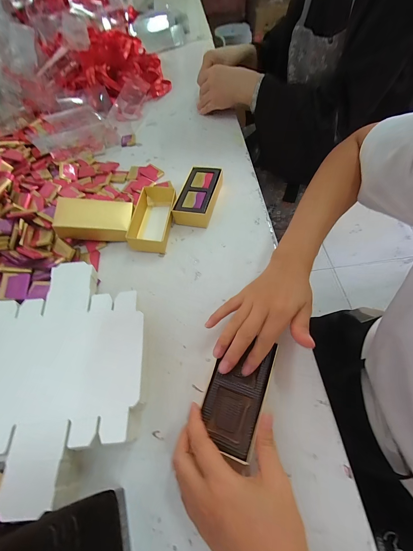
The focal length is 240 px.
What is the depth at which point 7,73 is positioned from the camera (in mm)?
639

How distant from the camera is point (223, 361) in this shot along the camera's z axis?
238 mm

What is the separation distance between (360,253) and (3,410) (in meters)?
1.365

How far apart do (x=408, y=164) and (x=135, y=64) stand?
70.0 centimetres

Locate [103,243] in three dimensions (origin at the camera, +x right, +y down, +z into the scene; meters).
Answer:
(-0.170, -0.052, 0.393)

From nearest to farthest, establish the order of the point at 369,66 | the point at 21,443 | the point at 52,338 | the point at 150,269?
the point at 21,443 < the point at 52,338 < the point at 150,269 < the point at 369,66

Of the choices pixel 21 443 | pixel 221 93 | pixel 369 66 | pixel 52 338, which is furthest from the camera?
pixel 221 93

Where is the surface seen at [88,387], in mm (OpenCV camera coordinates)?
(-123, 117, 240)

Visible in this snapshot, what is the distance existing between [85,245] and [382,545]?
0.619 m

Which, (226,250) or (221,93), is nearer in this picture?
(226,250)

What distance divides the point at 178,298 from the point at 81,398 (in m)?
0.159

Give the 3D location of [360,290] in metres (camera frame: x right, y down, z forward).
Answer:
(0.692, 0.070, 1.083)

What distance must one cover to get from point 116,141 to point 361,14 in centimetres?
49.3

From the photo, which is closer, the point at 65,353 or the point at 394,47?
the point at 65,353

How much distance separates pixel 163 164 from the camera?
50.5 cm

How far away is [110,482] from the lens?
225 mm

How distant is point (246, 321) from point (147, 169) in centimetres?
38.6

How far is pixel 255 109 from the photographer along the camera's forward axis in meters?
0.514

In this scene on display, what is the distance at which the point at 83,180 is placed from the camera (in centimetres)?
48.3

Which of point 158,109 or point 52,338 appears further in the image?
point 158,109

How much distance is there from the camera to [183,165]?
1.662ft

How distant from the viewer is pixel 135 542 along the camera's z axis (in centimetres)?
20.0

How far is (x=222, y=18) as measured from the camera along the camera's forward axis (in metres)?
1.825
